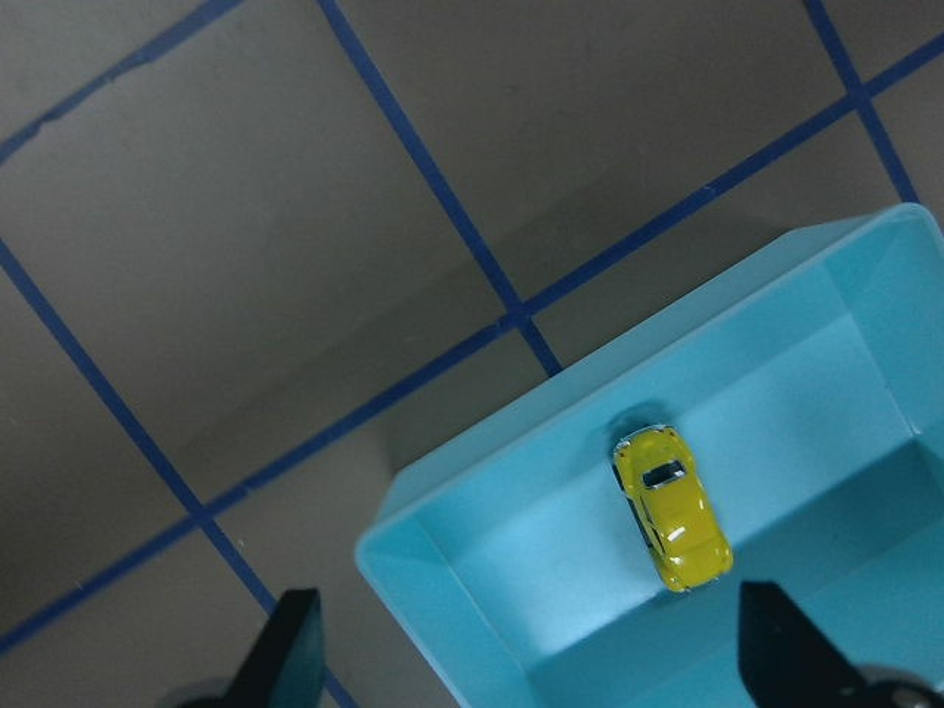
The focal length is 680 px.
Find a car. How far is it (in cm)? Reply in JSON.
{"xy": [654, 463], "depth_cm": 40.9}
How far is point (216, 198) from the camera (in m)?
0.415
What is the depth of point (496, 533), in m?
0.443
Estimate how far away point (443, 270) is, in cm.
42.4
